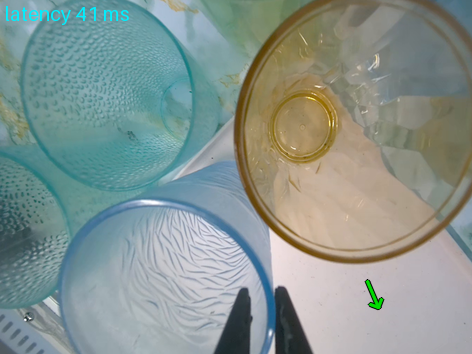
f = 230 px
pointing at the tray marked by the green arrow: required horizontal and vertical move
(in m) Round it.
right by 0.13 m, down by 0.14 m
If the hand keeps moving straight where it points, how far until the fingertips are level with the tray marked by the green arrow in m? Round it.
0.10 m
